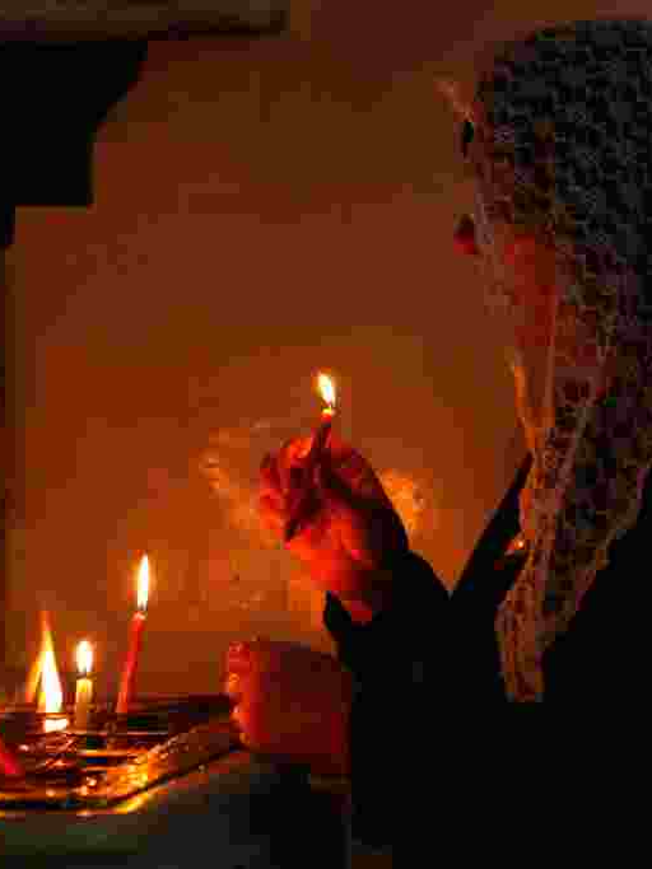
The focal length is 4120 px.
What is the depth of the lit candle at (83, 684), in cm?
389.4
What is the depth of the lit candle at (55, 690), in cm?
396.0
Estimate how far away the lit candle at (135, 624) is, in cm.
393.6
